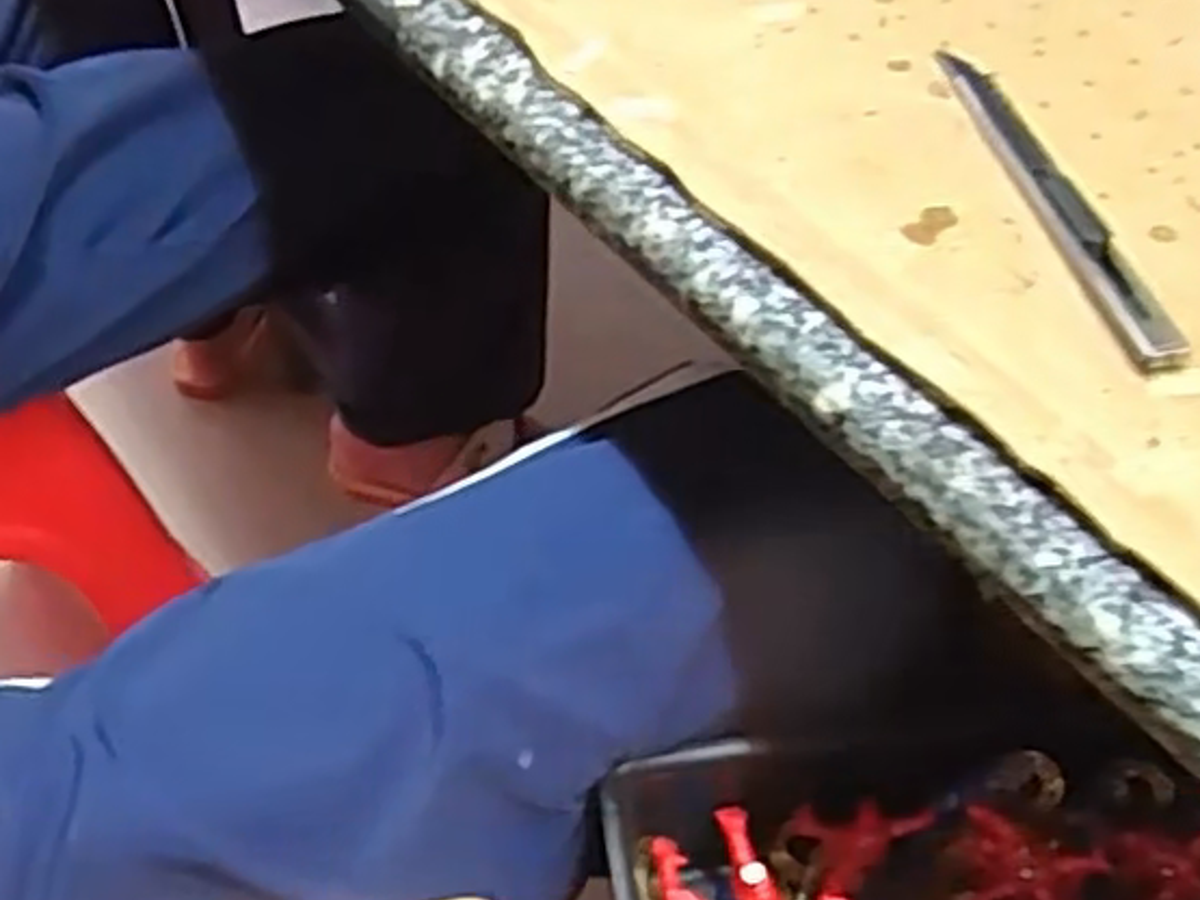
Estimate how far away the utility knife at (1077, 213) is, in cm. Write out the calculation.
Edges: (952, 54), (1172, 369)
Actual size across the view ≈ 10.3 cm
Apparent size = √((1172 - 952)² + (369 - 54)²) = 384 px
Focal length ≈ 1310 px
Depth = focal length × actual size / apparent size = 1310 × 10.3 / 384 = 35.1 cm
